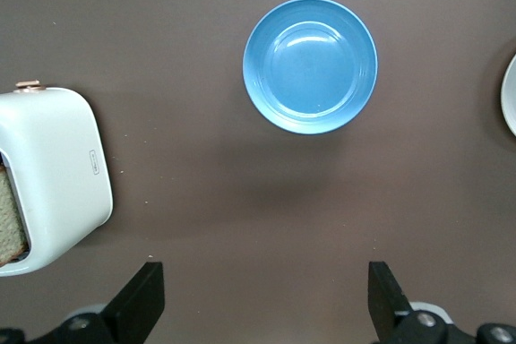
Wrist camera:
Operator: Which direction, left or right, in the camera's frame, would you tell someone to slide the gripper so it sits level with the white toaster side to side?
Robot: left
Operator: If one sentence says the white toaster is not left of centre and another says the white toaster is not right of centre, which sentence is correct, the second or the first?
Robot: the second
